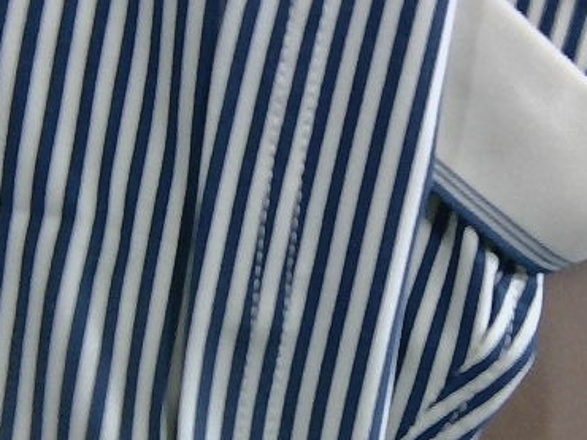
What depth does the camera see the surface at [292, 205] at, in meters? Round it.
0.14 meters

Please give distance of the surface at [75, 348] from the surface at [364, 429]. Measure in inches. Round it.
2 inches

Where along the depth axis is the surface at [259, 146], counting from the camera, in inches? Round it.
6 inches

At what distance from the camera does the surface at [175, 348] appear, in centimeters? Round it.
15 centimeters

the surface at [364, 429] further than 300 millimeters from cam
no

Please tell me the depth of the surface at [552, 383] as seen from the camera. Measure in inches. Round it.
6 inches

